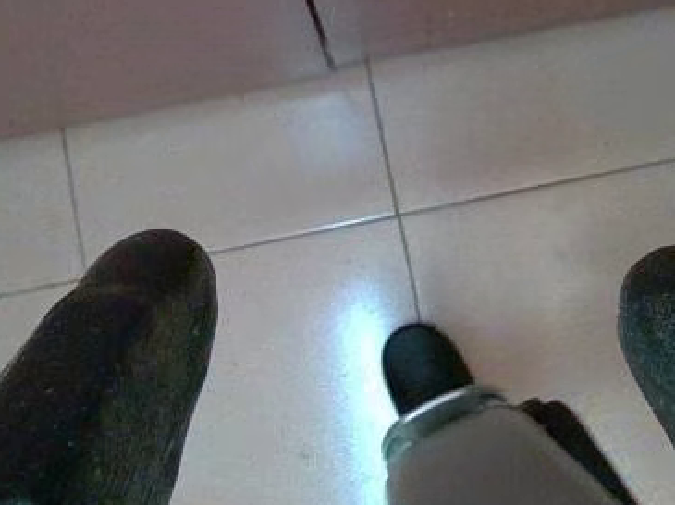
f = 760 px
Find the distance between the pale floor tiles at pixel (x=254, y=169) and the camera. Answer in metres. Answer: 0.663 metres
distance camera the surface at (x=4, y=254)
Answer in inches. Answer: 27.1 inches
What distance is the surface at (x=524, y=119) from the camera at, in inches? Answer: 24.9 inches
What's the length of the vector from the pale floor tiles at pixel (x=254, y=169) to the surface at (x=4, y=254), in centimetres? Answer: 24.1 centimetres
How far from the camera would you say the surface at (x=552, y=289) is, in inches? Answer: 24.9 inches
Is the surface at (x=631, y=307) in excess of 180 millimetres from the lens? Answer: no
